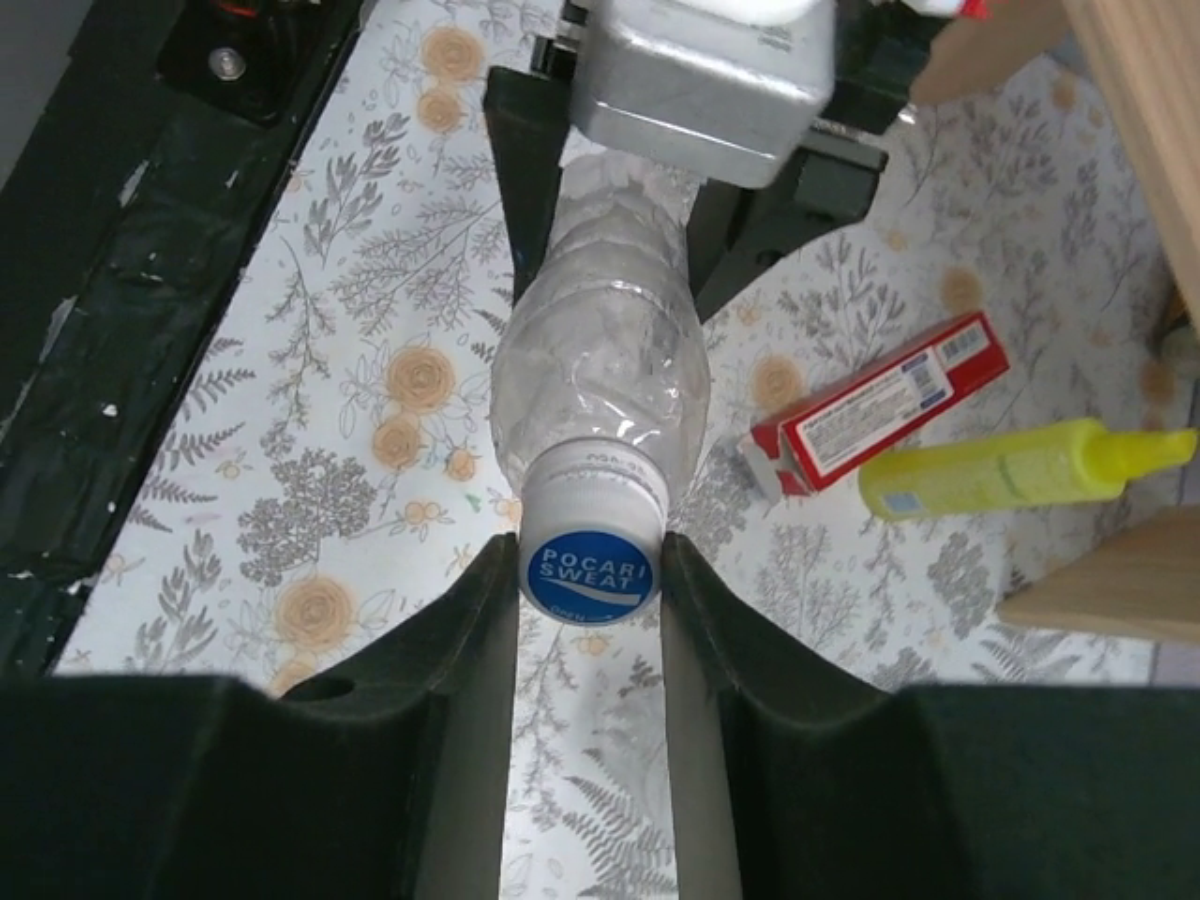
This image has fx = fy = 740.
To bring the camera into contact with one of the yellow squeeze bottle @ 1069,460 or the wide white cap @ 593,495, which needs less travel?
A: the wide white cap B: the yellow squeeze bottle
=> A
Is it wrong to say the wide white cap @ 593,495 isn't to the left of the yellow squeeze bottle @ 1069,460?
A: no B: yes
=> B
Should someone behind the camera, looking the same way, grab the yellow squeeze bottle @ 1069,460 with their left or right hand if they want to reach across their body?
A: right B: left
=> B
Compared with the yellow squeeze bottle @ 1069,460, does the labelled bottle @ 602,360 need the focus ring turned more toward infinity?
A: yes B: no
=> B
